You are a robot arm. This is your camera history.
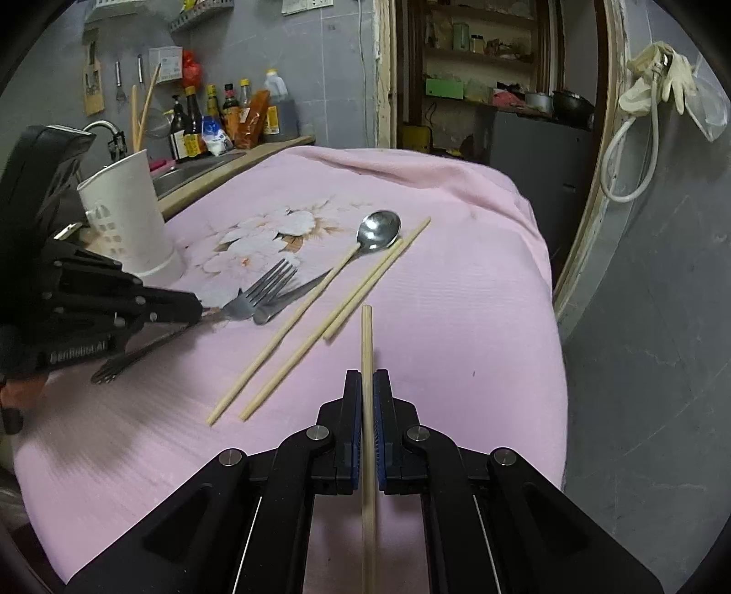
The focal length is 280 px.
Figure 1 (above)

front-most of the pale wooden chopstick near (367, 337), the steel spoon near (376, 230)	the pale wooden chopstick
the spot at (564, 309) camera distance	87.9 centimeters
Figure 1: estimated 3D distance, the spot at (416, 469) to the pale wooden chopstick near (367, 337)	7.7 centimeters
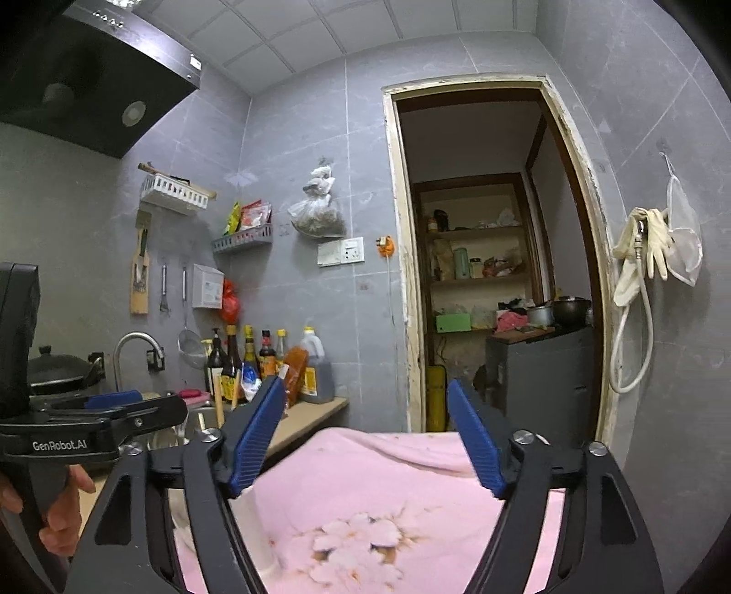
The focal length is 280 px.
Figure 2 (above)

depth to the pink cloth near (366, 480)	39.2 centimeters
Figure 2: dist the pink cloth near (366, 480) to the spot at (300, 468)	12.6 centimeters
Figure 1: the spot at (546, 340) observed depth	15.7 centimeters
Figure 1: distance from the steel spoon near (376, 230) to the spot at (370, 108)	68.5 centimeters
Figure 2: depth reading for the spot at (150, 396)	65.1 centimeters
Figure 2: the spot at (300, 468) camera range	43.6 centimeters
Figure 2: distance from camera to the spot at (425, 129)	152.8 centimeters
